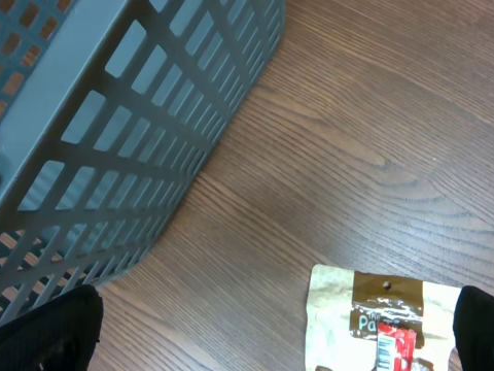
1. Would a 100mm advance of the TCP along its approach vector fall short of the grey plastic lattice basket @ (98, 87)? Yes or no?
no
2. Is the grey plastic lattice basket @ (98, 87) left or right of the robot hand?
left
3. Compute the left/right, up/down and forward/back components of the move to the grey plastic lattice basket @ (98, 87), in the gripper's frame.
75mm left, 48mm up, 76mm forward
